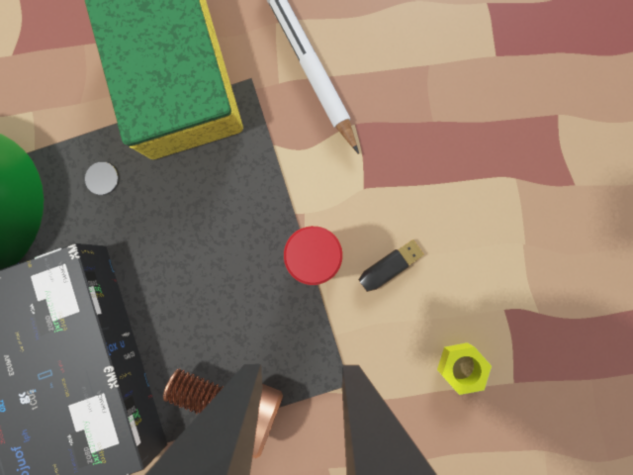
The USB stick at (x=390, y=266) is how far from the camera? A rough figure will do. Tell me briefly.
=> I'd estimate 255 mm.
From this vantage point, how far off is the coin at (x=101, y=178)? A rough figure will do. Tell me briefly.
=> The coin at (x=101, y=178) sits about 272 mm away.
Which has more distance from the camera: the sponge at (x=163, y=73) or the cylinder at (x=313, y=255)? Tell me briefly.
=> It's the sponge.
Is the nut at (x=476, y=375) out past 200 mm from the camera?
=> Yes.
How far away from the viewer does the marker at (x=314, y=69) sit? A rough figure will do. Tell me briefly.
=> About 263 mm from the camera.
